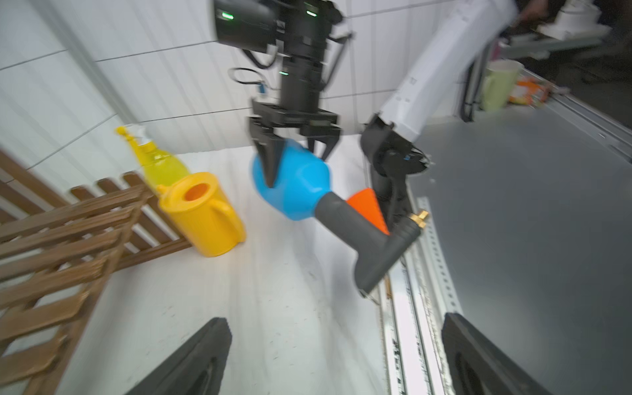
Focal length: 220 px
Please tell me the depth of the surface at (157, 248) as seen from the camera.
[A] 0.43 m [B] 0.28 m [C] 0.12 m [D] 0.18 m
[A] 0.43 m
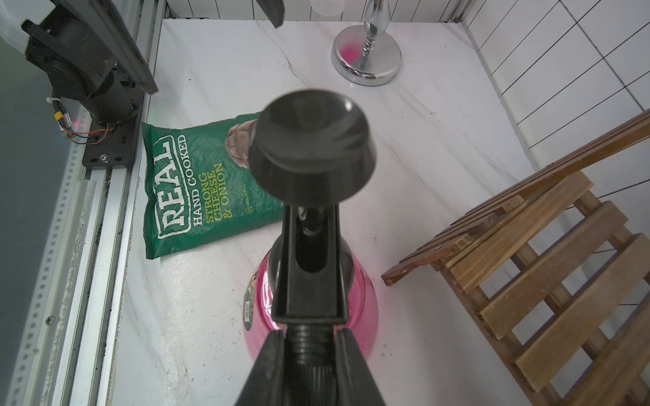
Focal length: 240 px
Please tell me the depth of the surface at (559, 89) as seen from the camera.
[A] 0.49 m [B] 0.83 m [C] 1.43 m [D] 0.28 m
[A] 0.49 m
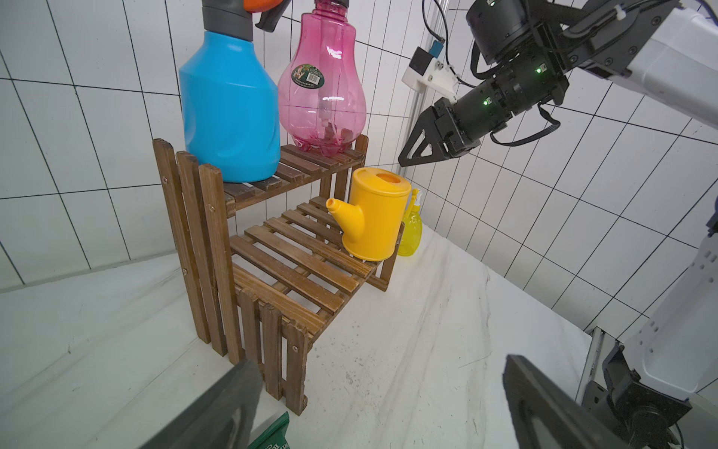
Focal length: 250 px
Please tell me the depth of the surface at (416, 34) as seen from the camera.
[A] 0.39 m [B] 0.77 m
[B] 0.77 m
